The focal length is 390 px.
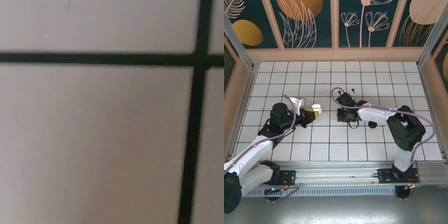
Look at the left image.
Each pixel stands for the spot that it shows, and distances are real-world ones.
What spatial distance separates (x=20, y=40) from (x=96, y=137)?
3.8 centimetres

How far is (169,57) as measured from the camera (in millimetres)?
114

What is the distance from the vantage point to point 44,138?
0.117 meters

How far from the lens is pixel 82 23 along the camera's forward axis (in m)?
0.117

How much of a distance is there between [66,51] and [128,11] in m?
0.020

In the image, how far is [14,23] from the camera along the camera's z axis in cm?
11.9

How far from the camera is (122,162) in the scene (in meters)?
0.115

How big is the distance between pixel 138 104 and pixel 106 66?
0.047ft

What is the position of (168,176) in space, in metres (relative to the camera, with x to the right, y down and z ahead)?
(0.016, 0.018, 0.114)

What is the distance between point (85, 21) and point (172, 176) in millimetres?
51

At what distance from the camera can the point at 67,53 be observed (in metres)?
0.117

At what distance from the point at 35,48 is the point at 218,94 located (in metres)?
0.053

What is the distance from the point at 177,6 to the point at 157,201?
5.4 centimetres

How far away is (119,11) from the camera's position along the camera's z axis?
0.379ft

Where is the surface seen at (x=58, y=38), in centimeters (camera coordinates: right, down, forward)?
(-1.6, -2.2, 11.7)

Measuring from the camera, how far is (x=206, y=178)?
11.3 cm

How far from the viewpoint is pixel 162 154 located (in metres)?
0.114

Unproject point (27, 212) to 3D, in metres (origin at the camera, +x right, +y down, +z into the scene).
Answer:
(-0.026, 0.031, 0.117)
